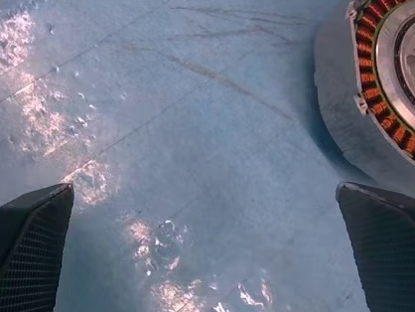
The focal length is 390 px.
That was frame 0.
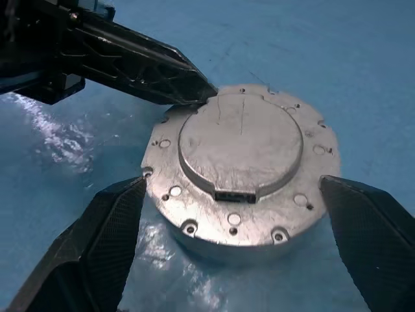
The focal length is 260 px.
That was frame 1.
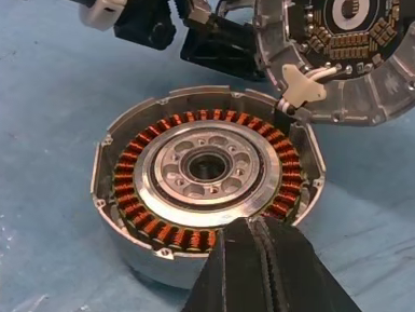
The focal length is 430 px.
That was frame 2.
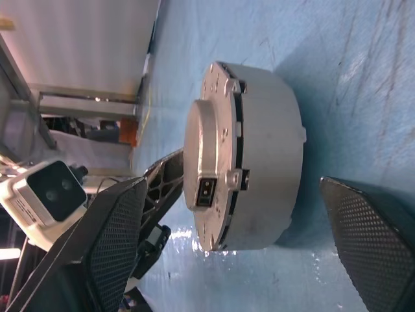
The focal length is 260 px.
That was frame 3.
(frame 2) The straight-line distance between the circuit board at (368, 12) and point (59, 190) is 164 mm.
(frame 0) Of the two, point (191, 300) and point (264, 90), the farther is point (264, 90).
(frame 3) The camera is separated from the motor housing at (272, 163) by 96 mm.
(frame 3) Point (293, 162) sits 97 mm from the camera.
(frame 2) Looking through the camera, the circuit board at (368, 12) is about 170 mm away.
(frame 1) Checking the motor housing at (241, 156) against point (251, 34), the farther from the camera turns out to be point (251, 34).
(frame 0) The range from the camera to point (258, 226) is 161 mm.
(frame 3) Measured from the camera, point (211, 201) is 108 mm away.
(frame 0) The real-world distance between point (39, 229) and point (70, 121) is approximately 76 mm.
